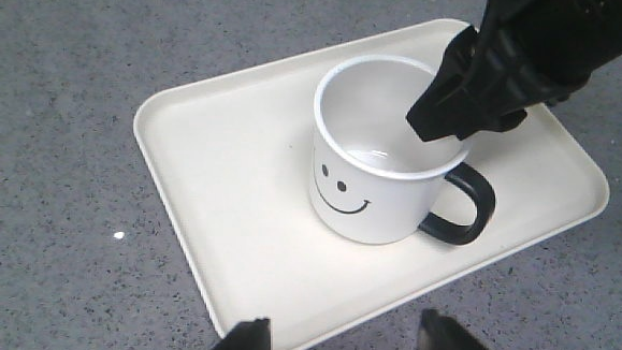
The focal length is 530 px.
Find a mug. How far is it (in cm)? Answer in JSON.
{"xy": [378, 178], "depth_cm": 28.0}
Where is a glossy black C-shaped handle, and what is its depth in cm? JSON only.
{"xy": [464, 177], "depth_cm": 29.9}
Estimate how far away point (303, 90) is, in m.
0.419
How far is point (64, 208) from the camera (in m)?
0.344
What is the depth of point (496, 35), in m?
0.237
